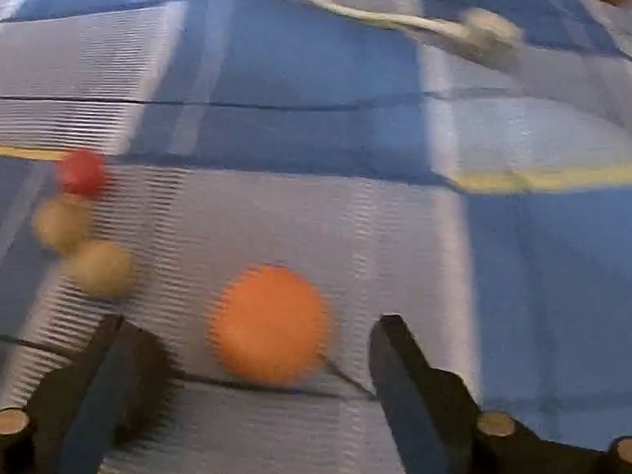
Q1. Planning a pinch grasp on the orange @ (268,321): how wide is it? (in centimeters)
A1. 3.8 cm

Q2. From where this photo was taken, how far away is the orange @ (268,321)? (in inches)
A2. 6.1 in

